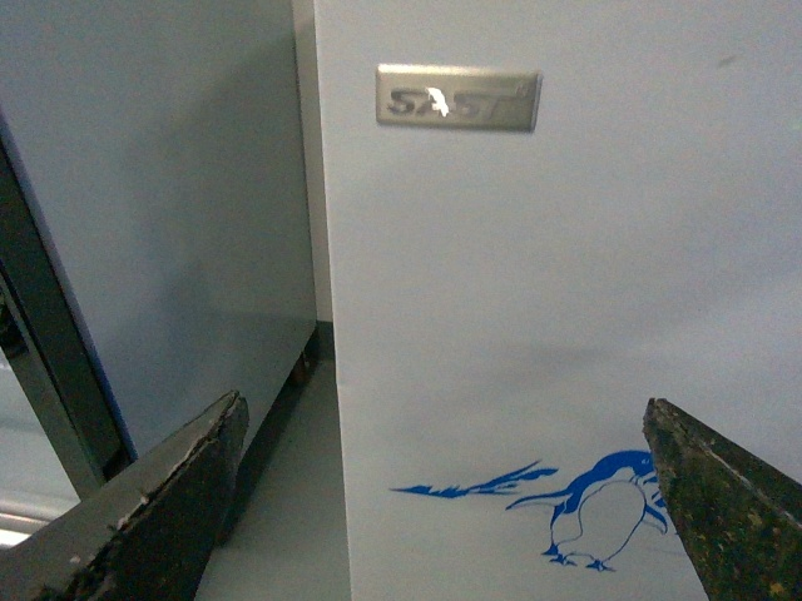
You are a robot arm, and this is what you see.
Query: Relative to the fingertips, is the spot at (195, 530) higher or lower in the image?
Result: lower
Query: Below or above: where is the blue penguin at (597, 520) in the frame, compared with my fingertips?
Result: below
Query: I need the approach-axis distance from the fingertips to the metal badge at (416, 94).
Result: 16.5 centimetres
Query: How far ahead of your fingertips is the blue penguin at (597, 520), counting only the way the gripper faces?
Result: 15.1 centimetres
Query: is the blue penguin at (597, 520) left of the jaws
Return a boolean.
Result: false
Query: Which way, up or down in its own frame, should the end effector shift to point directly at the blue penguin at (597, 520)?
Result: down
